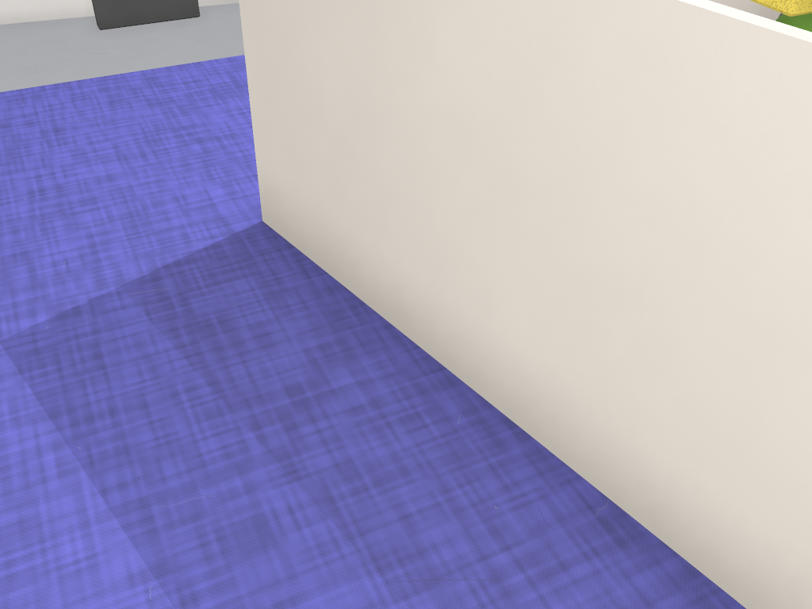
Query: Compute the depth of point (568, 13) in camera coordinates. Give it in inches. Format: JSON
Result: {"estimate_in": 8.5}
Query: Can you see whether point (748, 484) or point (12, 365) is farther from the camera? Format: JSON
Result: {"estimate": "point (12, 365)"}
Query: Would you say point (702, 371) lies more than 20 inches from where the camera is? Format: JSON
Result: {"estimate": false}
